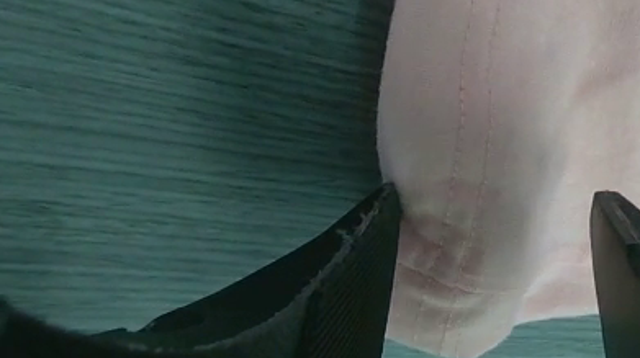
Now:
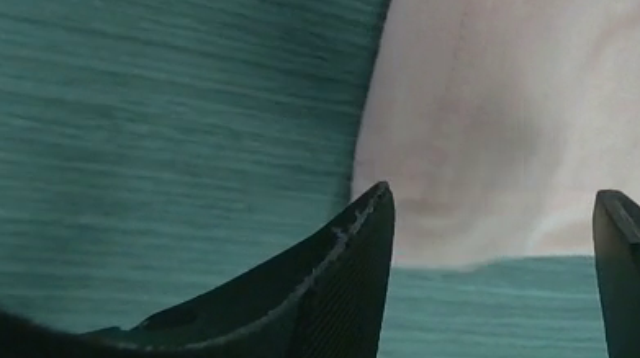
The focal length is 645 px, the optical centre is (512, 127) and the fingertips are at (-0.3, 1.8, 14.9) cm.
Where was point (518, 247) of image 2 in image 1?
[503, 308]
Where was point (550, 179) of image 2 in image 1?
[534, 237]
